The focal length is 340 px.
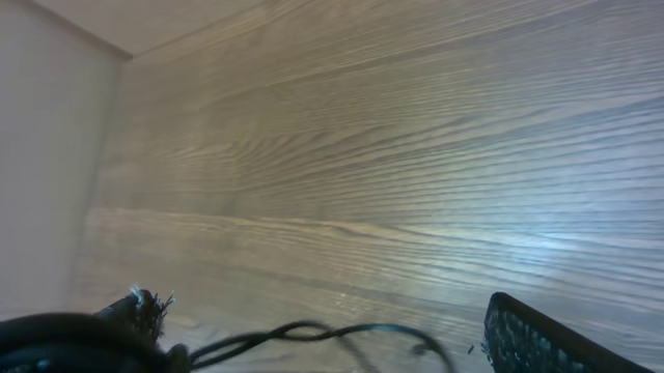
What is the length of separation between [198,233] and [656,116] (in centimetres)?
57.5

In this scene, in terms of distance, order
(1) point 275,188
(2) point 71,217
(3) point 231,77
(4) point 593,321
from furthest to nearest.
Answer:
(2) point 71,217, (3) point 231,77, (1) point 275,188, (4) point 593,321

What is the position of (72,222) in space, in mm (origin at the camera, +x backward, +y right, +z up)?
(-760, -586, -86)

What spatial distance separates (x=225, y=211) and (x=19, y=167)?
0.507 meters

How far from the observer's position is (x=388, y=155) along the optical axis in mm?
395

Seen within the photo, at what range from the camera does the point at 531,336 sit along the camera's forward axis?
74 mm

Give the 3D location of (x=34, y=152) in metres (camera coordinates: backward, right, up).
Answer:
(-0.708, -0.626, 0.068)

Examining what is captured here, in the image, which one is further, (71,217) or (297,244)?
(71,217)

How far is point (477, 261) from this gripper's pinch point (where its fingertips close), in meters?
0.271

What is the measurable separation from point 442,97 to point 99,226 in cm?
76.8

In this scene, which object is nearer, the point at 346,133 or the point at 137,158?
the point at 346,133

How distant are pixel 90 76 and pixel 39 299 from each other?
1.705 feet

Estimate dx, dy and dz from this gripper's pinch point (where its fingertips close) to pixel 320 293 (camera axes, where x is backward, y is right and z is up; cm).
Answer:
(-31.3, -1.1, -9.8)

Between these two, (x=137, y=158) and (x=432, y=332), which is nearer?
(x=432, y=332)

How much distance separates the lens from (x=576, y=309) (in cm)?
27.4

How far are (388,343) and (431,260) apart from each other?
9.9 cm

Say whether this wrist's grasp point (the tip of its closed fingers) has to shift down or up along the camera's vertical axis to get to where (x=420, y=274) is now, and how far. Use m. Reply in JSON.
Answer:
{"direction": "down", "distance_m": 0.058}

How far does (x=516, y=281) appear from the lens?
0.301 m

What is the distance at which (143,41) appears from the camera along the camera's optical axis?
0.765 m

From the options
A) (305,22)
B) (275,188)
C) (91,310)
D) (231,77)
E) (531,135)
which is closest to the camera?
(531,135)

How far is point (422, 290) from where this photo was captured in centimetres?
34.4

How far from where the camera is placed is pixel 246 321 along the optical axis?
461mm

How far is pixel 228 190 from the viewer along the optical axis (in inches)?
21.10

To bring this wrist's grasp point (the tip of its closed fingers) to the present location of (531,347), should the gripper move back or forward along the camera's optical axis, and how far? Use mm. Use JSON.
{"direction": "back", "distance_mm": 20}

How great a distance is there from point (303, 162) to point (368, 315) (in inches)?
8.43

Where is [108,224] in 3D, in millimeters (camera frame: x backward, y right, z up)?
(-727, -481, -87)

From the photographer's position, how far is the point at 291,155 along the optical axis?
478mm
